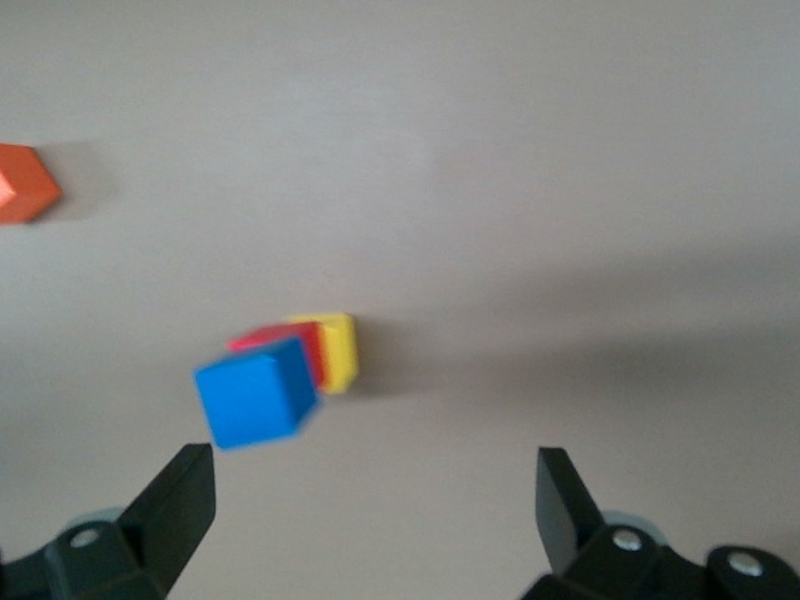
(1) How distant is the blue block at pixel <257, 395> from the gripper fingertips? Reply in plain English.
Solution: Distance from the fingertips to the blue block at pixel <257, 395>: 6.5 inches.
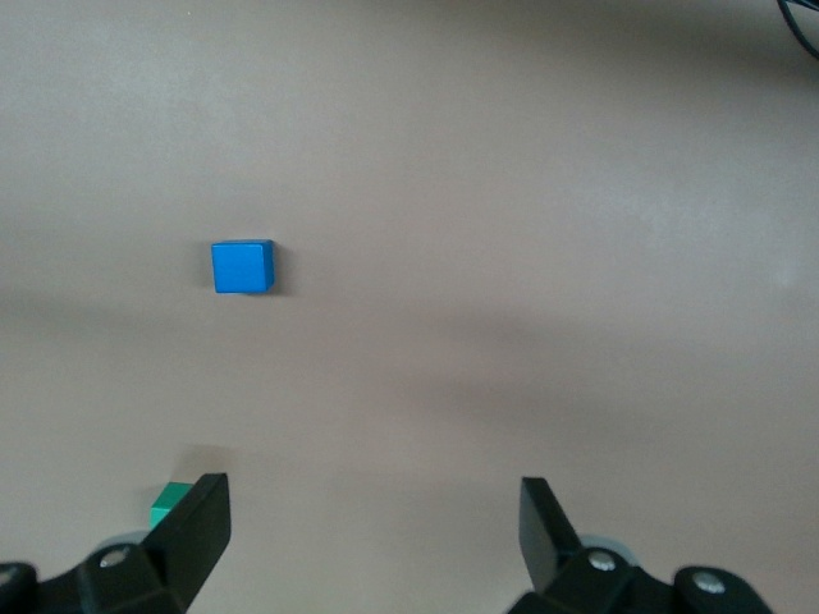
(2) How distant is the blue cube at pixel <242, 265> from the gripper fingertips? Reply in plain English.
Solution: Distance from the fingertips to the blue cube at pixel <242, 265>: 14.6 inches.
